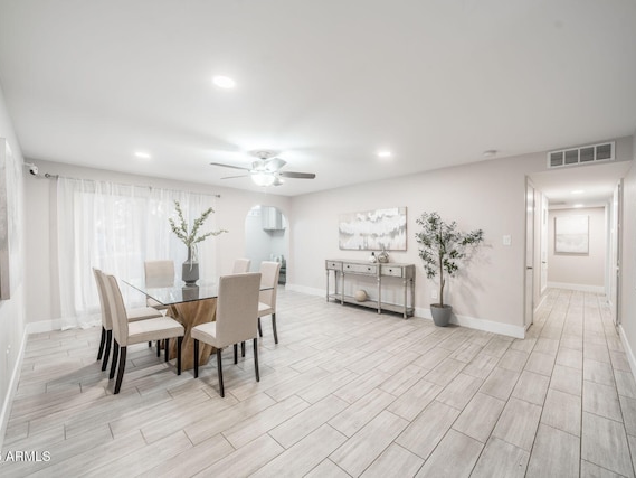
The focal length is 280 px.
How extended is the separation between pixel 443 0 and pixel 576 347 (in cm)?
401

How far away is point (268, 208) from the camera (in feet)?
28.6

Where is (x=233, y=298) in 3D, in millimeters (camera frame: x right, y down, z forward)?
(-717, 507, 2459)

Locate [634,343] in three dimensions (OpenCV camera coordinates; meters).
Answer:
(3.08, 1.01, 2.66)

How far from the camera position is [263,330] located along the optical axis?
4104 millimetres

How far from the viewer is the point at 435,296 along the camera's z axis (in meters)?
4.48

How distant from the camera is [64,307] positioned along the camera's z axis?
14.0 ft

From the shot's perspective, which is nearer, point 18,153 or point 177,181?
point 18,153

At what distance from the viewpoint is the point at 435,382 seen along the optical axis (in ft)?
8.34

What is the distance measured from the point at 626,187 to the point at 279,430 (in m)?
4.57

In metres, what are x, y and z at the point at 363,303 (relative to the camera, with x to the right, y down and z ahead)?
(0.86, 1.20, 5.23)

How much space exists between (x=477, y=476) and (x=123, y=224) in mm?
5361

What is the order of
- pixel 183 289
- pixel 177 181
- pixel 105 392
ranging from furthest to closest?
pixel 177 181, pixel 183 289, pixel 105 392

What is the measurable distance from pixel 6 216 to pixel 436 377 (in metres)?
3.60

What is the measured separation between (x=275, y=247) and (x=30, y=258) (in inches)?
223

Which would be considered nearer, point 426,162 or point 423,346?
point 423,346

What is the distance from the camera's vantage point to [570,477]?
151 cm

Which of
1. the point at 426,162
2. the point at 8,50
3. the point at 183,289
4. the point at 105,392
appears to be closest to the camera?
the point at 8,50

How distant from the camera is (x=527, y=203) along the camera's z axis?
3.72 m

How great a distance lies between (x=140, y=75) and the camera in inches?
78.9

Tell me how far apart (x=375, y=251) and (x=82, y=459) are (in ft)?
15.0

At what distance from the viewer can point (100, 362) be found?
10.2ft

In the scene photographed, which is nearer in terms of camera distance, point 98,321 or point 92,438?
point 92,438
